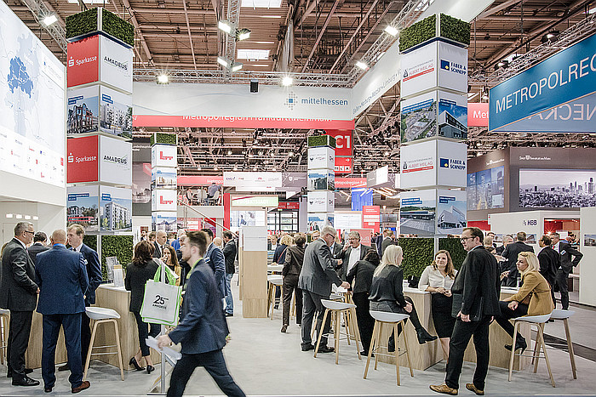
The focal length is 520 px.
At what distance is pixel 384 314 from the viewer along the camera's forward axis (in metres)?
4.76

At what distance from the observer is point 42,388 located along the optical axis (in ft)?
14.8

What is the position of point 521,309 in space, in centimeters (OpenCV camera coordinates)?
(214, 107, 498)

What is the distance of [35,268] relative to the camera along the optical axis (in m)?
4.52

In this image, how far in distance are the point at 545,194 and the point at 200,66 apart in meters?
11.7

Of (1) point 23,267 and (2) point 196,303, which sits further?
(1) point 23,267

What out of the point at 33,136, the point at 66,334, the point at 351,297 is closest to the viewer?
the point at 66,334

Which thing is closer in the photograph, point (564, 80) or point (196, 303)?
point (196, 303)

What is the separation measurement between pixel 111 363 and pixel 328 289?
2.37 m

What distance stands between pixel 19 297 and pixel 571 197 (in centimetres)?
1702

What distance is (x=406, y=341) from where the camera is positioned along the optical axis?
4.88 metres

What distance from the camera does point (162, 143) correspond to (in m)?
12.2

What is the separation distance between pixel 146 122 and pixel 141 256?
24.8 feet

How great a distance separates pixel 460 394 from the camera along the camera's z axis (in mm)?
4402

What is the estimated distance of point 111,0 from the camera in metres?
10.2

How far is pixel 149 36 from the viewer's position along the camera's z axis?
12.5 metres

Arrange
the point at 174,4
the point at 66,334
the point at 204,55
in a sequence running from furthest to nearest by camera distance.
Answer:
the point at 204,55, the point at 174,4, the point at 66,334

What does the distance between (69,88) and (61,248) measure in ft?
7.36

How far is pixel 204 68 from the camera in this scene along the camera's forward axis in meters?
14.8

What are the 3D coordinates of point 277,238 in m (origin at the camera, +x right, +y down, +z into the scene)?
(-0.61, 1.17, 15.18)

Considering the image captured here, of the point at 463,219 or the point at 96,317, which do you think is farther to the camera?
the point at 463,219

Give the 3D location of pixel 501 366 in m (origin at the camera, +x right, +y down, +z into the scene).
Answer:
(2.07, 1.72, 5.32)

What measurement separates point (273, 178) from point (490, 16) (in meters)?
10.0
